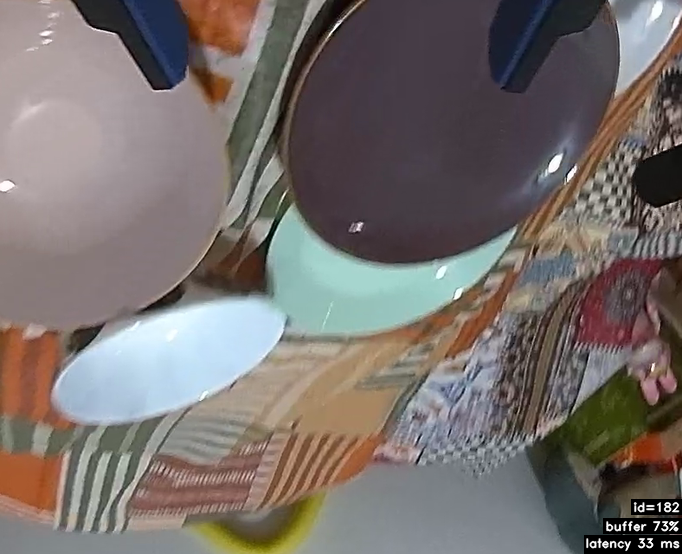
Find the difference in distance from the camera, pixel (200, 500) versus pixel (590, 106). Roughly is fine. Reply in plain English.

Along the optical axis, pixel (200, 500) is offset behind pixel (590, 106) by 43 centimetres.

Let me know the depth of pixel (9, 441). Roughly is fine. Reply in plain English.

In this image, the depth of pixel (9, 441) is roughly 45 centimetres.

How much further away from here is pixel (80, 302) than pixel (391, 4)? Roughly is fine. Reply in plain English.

The distance from the camera to pixel (80, 302) exceeds that to pixel (391, 4) by 3 centimetres.

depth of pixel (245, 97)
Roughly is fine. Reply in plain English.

Relative to the camera, pixel (245, 97) sits at a depth of 22 centimetres.

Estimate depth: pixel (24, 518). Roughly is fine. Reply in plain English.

The image puts pixel (24, 518) at a depth of 62 centimetres.

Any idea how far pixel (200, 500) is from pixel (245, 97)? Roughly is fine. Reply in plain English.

The straight-line distance between pixel (200, 500) and pixel (245, 97) is 65 centimetres.

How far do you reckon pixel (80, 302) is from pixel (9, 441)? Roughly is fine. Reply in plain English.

As the crow flies, pixel (80, 302) to pixel (9, 441) is 35 centimetres.

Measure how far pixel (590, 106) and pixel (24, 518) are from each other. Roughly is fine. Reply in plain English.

Between pixel (590, 106) and pixel (24, 518), the distance is 83 centimetres.

